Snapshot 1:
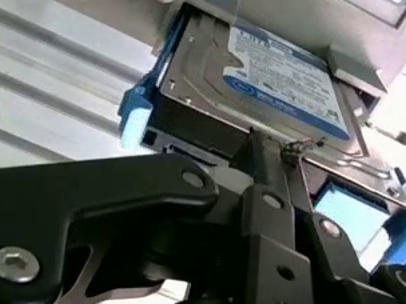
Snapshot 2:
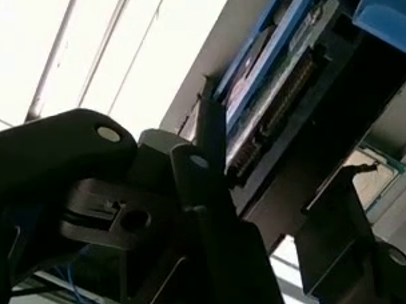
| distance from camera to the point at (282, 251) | 32.7 centimetres |
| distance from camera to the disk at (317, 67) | 11.5 centimetres |
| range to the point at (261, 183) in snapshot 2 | 13.0 centimetres |
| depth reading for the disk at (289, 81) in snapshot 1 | 24.6 centimetres |
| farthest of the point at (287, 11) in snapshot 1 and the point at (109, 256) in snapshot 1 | the point at (287, 11) in snapshot 1 |
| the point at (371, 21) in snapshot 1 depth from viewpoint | 29.9 centimetres |
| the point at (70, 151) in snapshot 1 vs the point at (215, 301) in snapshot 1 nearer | the point at (215, 301) in snapshot 1 |
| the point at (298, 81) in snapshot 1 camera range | 25.2 centimetres |
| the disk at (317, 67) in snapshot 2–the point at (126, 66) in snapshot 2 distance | 18.4 centimetres |
